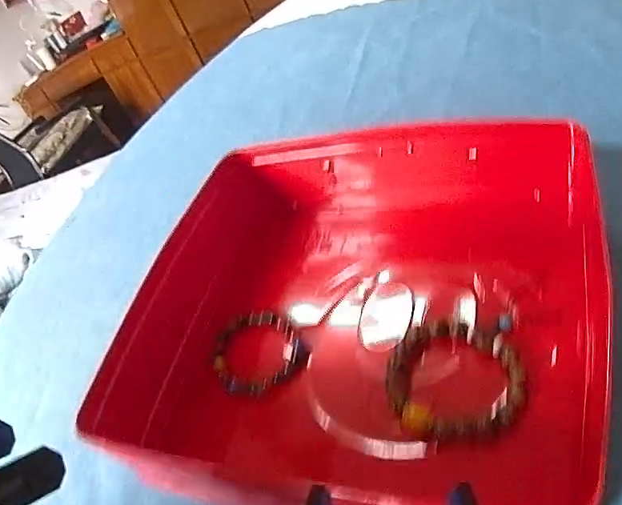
The straight-line distance between the spot at pixel (275, 27) and the red tray seen at (164, 354) is 747 millimetres.
The straight-line distance between the spot at pixel (341, 207) and the spot at pixel (533, 208) is 138 millimetres.
The straight-line distance between the spot at pixel (158, 270) and the spot at pixel (190, 11) is 2255 millimetres.
The straight-line distance between the spot at pixel (8, 265) and the spot at pixel (568, 268) is 1419 millimetres.
From where the picture was taken, the red tray seen at (164, 354) is about 291 millimetres away.
Of the spot at pixel (8, 265) and the spot at pixel (158, 270), the camera is farther from the spot at pixel (8, 265).
The camera is separated from the spot at pixel (190, 11) by 2136 millimetres.
